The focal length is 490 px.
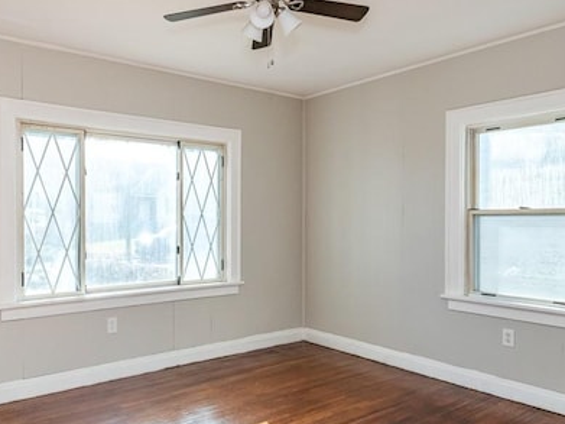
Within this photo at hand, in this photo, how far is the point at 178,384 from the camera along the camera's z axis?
150 inches

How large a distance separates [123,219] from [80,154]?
25.1 inches

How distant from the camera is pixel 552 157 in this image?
142 inches

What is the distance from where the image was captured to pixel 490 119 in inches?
153

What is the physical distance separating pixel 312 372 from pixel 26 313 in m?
2.35

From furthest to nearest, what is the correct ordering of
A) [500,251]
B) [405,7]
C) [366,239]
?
1. [366,239]
2. [500,251]
3. [405,7]

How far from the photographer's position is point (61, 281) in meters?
3.69

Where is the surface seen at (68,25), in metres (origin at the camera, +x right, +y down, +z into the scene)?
(-1.44, -1.25, 3.26)

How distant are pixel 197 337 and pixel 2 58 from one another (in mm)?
2755

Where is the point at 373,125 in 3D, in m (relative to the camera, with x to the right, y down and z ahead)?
(0.83, -0.80, 4.69)

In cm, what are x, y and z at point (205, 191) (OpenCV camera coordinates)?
(-73, -19, 464)

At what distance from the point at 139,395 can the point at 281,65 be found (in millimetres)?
2901

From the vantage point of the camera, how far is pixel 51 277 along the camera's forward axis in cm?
364

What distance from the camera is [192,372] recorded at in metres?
4.10

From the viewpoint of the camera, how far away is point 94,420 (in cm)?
308

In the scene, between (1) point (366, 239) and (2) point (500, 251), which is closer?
(2) point (500, 251)

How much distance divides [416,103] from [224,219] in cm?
200

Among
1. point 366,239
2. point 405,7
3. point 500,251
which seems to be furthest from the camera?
point 366,239

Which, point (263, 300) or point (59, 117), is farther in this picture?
point (263, 300)

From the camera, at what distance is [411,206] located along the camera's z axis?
4.38 metres

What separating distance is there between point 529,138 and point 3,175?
3777 mm

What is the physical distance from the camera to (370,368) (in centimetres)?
436

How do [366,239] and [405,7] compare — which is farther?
[366,239]
